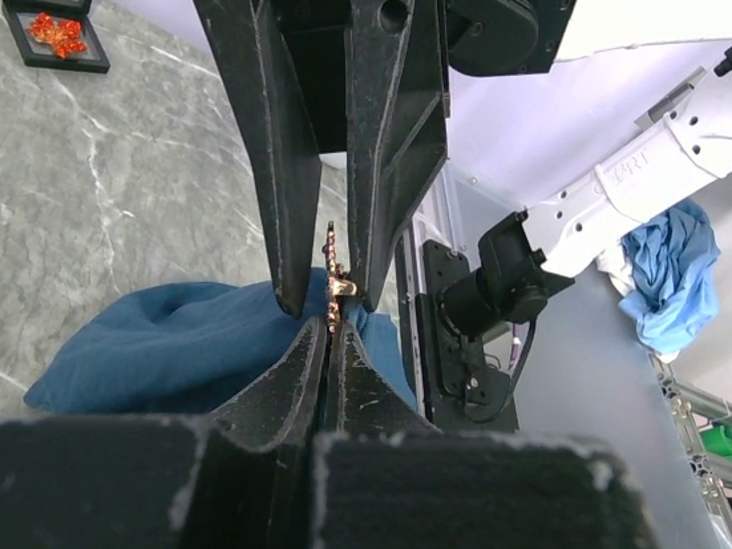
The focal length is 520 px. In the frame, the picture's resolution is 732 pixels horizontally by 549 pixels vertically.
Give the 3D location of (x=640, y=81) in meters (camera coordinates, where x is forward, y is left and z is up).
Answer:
(0.696, -0.368, 0.258)

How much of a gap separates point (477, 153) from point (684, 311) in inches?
16.62

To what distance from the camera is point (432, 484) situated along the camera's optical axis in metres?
0.032

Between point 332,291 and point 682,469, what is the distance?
79.8 cm

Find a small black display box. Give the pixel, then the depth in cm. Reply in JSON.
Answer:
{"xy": [57, 35], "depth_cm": 44.5}

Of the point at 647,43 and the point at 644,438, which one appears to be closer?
the point at 647,43

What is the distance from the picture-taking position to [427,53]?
0.157 metres

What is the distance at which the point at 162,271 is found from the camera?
0.406 meters

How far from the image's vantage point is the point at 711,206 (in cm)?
84.7

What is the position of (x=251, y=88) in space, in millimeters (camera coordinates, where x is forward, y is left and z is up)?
(142, 32, 52)

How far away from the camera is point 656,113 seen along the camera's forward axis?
28.73 inches

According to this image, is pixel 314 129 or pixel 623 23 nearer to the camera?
pixel 314 129

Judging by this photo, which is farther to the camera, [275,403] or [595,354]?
[595,354]

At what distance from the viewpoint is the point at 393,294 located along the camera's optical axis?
560 millimetres

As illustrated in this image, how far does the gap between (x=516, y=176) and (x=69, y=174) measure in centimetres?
63.5

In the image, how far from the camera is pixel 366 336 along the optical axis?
1.622 feet

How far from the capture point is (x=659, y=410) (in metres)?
0.788

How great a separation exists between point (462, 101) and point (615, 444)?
1.611 feet
